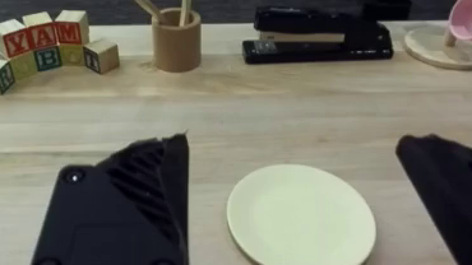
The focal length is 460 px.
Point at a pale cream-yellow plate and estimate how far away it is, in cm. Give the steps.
Pixel: (299, 214)
Edges: (227, 219), (374, 219)
Size in pixels = 374 − 227 = 147 px
Physical size ≈ 11.5 cm
Distance = focal length × physical size ÷ size in pixels = 460 × 11.5 ÷ 147 = 36.0 cm
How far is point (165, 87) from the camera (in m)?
0.535
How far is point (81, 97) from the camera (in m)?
0.520
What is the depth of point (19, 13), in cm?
281.9
